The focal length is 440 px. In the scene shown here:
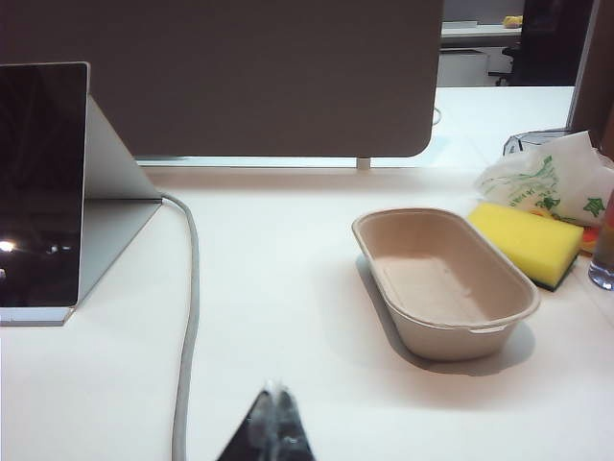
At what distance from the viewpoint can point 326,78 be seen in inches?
24.52

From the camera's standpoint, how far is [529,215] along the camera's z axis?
0.43m

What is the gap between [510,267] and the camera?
1.114ft

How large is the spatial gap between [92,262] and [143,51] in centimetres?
33.6

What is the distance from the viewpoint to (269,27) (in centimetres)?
59.6

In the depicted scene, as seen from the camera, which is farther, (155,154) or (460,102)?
(460,102)

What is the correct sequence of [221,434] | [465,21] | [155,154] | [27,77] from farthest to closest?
[465,21] > [155,154] > [27,77] > [221,434]

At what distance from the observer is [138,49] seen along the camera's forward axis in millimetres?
624

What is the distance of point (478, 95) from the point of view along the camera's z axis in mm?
1173

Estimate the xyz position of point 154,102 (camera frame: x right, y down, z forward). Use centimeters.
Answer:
(-23.8, -19.2, 66.2)

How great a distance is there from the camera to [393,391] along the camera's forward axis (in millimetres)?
296

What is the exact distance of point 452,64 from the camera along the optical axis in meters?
3.38

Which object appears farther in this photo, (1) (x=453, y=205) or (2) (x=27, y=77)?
(1) (x=453, y=205)

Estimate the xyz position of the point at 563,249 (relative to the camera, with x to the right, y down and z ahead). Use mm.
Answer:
(224, 18, 391)

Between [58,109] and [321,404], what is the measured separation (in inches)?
14.03

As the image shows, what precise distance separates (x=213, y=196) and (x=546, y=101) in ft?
2.97

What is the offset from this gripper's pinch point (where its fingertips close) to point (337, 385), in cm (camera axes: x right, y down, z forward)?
(2.6, 7.1, 20.6)

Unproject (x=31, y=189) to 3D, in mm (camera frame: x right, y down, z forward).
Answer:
(-260, -36, 405)

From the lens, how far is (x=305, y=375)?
0.31m

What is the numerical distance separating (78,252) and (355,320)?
255 mm

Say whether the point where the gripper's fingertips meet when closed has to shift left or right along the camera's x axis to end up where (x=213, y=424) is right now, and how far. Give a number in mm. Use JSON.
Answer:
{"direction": "left", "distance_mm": 53}

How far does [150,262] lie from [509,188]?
16.12 inches

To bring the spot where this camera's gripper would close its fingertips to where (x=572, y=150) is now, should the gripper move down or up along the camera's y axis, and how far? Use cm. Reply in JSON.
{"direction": "up", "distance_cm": 11.6}

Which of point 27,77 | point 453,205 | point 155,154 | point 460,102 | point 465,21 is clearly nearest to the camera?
point 27,77

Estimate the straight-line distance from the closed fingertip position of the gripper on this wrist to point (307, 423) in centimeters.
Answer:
19.9

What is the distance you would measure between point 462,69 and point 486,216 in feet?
10.93

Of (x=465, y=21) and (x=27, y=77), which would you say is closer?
(x=27, y=77)
